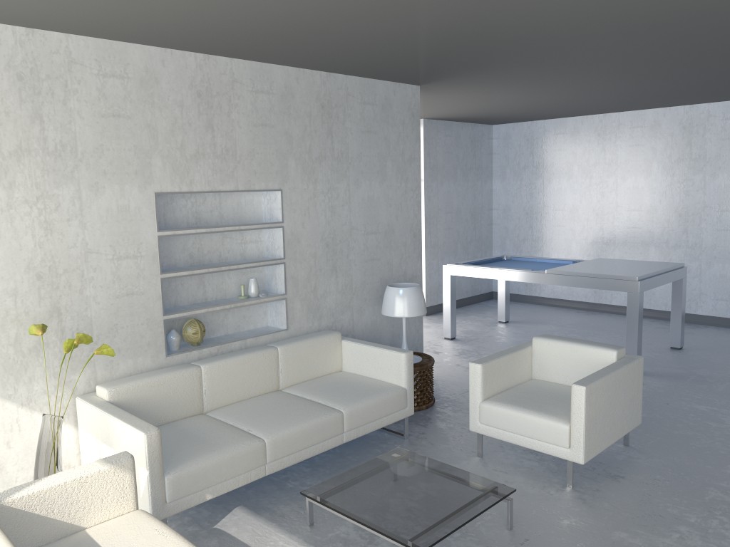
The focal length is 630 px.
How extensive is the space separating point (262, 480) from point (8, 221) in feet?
6.39

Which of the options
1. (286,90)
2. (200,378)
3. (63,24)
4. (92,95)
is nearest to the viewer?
(63,24)

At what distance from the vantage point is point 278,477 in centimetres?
370

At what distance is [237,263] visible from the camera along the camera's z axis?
4.12 meters

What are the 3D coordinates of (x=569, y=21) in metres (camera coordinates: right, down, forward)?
(1.07, -1.31, 3.30)

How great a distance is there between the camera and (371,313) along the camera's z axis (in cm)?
507

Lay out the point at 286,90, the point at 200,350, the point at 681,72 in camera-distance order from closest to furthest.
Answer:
the point at 200,350
the point at 286,90
the point at 681,72

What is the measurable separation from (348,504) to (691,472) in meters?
2.05

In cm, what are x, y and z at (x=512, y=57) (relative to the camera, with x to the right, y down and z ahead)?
(98, -143, 419)

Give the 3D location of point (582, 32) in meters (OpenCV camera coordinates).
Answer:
(1.21, -1.35, 3.54)

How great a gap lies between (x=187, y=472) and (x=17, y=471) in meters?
0.98

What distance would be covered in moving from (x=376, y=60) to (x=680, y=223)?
485cm

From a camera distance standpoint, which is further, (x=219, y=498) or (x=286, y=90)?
(x=286, y=90)

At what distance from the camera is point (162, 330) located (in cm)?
378

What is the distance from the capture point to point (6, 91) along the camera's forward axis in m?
3.09

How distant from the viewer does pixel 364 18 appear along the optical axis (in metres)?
3.12

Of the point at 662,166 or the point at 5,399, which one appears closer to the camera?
the point at 5,399

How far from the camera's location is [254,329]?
4.50m

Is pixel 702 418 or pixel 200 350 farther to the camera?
pixel 702 418

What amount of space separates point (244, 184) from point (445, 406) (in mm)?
2237

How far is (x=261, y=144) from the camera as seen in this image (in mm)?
4186

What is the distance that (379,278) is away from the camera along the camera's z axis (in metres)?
5.10

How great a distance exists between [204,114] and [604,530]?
10.5 feet
